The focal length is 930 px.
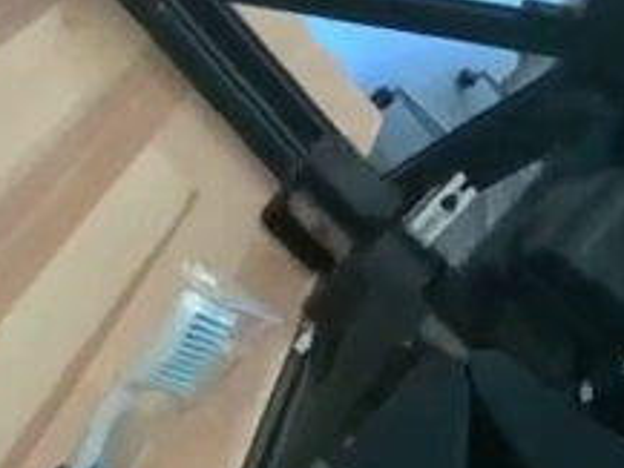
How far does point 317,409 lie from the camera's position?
0.283 m

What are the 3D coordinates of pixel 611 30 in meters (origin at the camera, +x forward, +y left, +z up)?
(0.325, -0.107, 0.073)

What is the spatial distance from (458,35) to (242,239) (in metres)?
0.179

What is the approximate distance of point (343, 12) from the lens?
1.819 feet

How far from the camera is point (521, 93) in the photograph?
56.6 cm

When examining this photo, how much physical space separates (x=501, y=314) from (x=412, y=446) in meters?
0.215

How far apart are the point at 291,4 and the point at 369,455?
50.9cm

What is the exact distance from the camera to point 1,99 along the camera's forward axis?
476 mm

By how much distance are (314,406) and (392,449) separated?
0.209m

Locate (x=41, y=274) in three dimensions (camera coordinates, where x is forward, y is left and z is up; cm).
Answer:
(44.5, 12.4, -1.9)

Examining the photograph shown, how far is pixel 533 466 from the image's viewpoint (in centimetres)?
7.5

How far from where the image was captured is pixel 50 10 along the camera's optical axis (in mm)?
536

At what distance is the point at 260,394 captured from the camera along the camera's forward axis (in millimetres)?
520

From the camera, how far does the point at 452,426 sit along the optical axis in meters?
0.083

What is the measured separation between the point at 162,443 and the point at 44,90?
196 millimetres

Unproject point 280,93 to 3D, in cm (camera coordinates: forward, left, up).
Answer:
(64.6, 2.0, 9.7)

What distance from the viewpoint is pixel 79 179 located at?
0.492 meters
